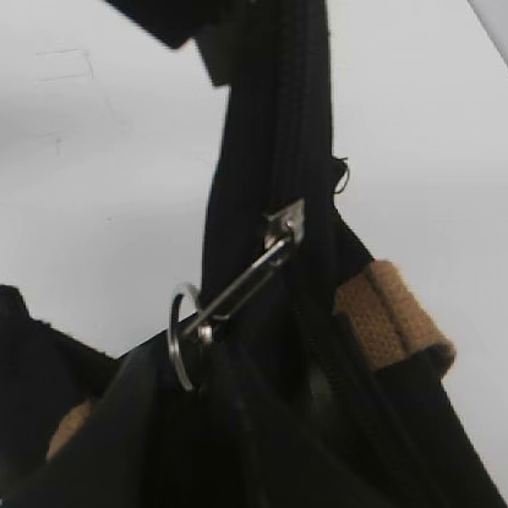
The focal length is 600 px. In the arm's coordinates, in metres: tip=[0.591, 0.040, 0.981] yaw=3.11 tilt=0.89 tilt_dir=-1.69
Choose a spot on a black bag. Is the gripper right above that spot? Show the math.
Black bag: pixel (250, 455)
Spot straight below the gripper: (138, 499)
Error right in the image: about 0.004 m
Error up in the image: about -0.018 m (as if seen from straight overhead; perspective puts the point's pixel above the landing spot)
Image right, in the arm's axes = (cos(yaw), sin(yaw)) = (cos(3.11), sin(3.11)) = (-1.000, 0.032)
Image up, in the arm's axes = (-sin(yaw), cos(yaw)) = (-0.032, -1.000)
Move = error right * image right + error up * image up = 0.004 * (-1.000, 0.032) + (-0.018) * (-0.032, -1.000) = (-0.003, 0.018) m
Goal = tip + move = (0.591, 0.040) + (-0.003, 0.018) = (0.588, 0.058) m
Length of the move = sqrt((-0.003)^2 + 0.018^2) = 0.018 m
Lined up (within 0.02 m)? 0.018 < 0.02, so yes
